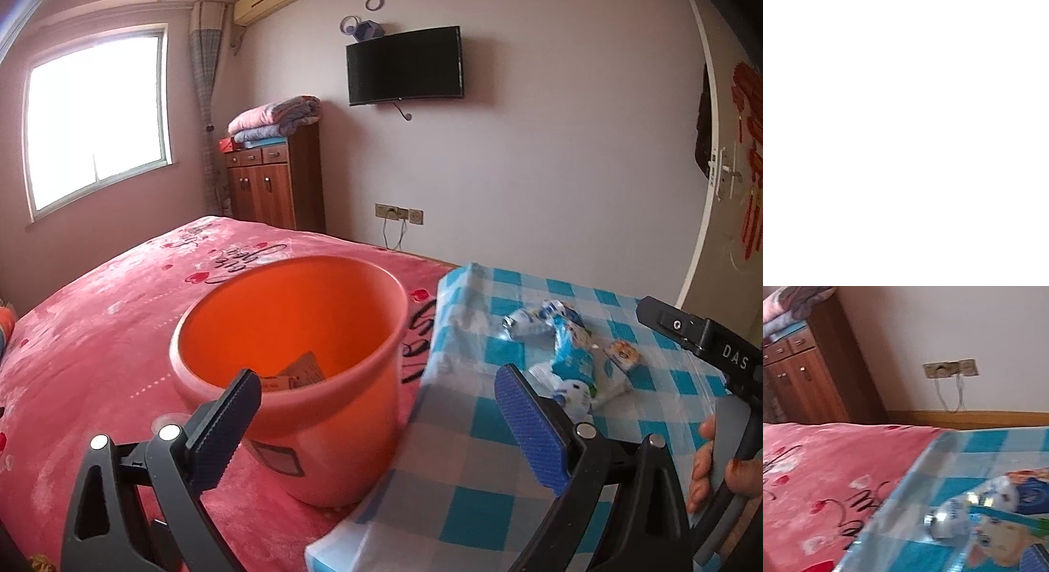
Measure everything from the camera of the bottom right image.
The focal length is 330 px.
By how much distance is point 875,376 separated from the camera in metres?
2.216

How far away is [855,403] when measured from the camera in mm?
2168

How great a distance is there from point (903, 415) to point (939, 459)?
1790mm

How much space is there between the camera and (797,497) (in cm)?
75.6

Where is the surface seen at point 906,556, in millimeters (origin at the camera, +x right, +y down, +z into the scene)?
(1, 128, 320)

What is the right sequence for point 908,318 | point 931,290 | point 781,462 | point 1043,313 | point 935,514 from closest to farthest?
point 935,514
point 781,462
point 1043,313
point 931,290
point 908,318

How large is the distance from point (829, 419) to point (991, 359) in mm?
1215

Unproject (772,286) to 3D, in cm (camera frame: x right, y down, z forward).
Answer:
(-105.4, -117.6, 236.4)

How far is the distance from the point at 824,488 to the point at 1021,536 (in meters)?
0.581

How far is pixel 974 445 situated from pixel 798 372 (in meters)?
1.991

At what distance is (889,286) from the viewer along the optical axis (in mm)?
1729

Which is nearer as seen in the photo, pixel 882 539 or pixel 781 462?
pixel 882 539

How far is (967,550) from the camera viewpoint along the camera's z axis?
232 millimetres

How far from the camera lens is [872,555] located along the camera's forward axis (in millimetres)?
334

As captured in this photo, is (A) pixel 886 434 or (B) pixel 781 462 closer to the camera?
(A) pixel 886 434

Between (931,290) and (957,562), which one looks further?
(931,290)

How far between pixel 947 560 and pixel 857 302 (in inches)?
74.92

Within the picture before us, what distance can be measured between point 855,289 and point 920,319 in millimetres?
494

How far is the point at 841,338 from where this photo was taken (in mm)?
2046

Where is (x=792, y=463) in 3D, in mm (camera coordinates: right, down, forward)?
(-331, 97, 934)

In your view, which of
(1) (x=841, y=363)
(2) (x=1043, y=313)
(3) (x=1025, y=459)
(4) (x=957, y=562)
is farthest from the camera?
(1) (x=841, y=363)

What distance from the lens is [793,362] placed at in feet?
7.146

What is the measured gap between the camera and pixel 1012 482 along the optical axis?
1.071ft
